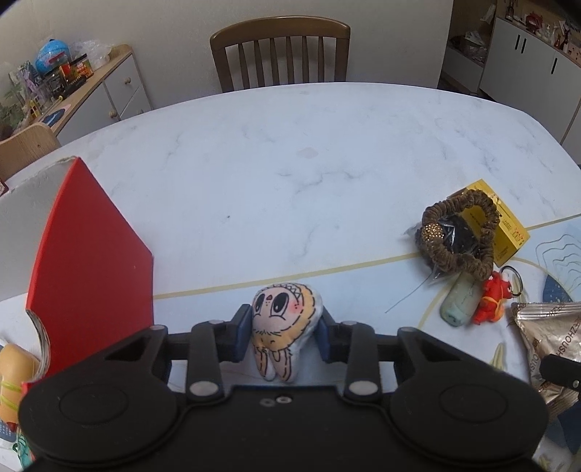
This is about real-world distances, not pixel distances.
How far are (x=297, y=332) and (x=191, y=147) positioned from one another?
24.2 centimetres

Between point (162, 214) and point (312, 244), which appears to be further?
point (162, 214)

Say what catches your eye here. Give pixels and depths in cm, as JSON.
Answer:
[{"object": "wooden chair", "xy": [282, 27], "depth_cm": 64.2}, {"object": "white marble counter", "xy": [291, 156], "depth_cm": 25.5}, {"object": "small plush doll", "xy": [281, 329], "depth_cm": 12.7}, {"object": "red box", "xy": [91, 254], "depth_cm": 11.5}]

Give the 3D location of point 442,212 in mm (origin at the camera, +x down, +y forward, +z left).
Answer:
(-25, 165, -109)

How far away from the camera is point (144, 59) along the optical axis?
0.70m

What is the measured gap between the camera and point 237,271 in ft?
0.63

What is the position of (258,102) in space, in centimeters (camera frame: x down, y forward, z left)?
(-19.3, 32.2, 3.5)

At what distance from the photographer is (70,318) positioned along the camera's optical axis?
0.09 meters

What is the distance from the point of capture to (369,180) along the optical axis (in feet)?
0.76

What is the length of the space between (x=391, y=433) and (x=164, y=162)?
303 mm

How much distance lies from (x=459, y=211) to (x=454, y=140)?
0.573 feet

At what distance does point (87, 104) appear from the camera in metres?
0.44

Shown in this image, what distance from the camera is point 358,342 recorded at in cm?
8.7

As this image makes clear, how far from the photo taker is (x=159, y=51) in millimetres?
695

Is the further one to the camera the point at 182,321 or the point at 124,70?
the point at 124,70

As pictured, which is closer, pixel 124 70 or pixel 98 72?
pixel 98 72

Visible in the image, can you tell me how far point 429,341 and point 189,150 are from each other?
11.24 inches

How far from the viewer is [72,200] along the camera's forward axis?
10.3 cm
